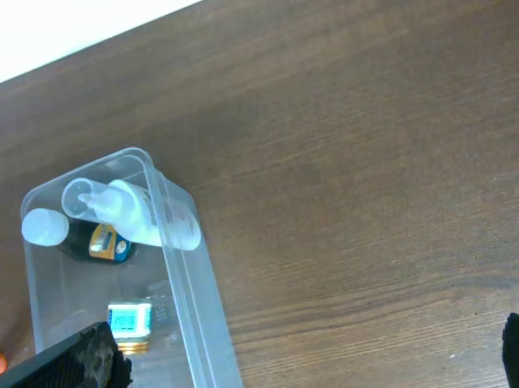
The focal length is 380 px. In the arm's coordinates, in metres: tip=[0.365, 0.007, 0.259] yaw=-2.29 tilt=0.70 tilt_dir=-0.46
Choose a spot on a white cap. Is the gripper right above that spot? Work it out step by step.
White cap: pixel (44, 223)
Where the gripper would land: (353, 312)
Error right in the picture ≈ -0.245 m
Error up in the picture ≈ 0.070 m
Picture right, in the arm's axes = (cos(yaw), sin(yaw)) = (cos(-2.29), sin(-2.29)) = (-0.659, -0.752)
Picture up, in the arm's axes = (-sin(yaw), cos(yaw)) = (0.752, -0.659)
Move = error right · picture right + error up · picture up = -0.245 · (-0.659, -0.752) + 0.070 · (0.752, -0.659) = (0.214, 0.138) m
Target = tip + move = (0.365, 0.007) + (0.214, 0.138) = (0.579, 0.145) m
Length of the move = √(0.214² + 0.138²) = 0.255 m
Lined up (within 0.02 m)? 0.255 ≥ 0.02, so no
